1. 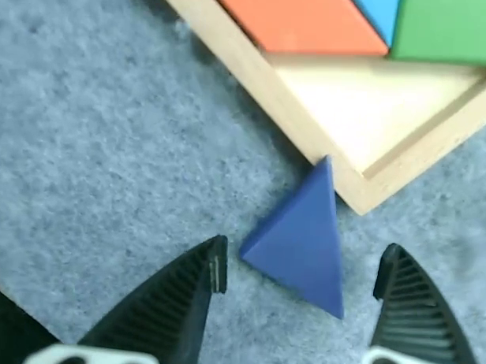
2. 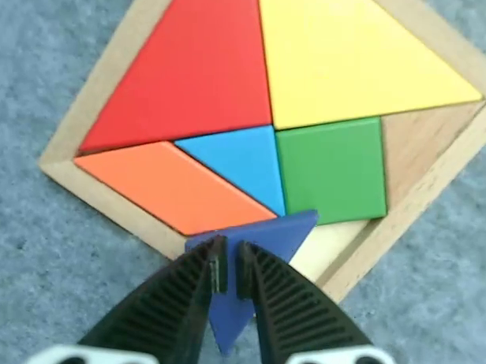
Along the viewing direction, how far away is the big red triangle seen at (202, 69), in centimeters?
11.6 cm
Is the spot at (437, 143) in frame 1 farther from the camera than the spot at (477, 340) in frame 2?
no
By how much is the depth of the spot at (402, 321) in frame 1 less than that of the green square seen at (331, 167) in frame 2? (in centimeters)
3.6 cm
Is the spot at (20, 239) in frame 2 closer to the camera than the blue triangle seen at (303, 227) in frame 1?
no
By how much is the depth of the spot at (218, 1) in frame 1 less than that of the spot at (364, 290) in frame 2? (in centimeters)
4.1 cm
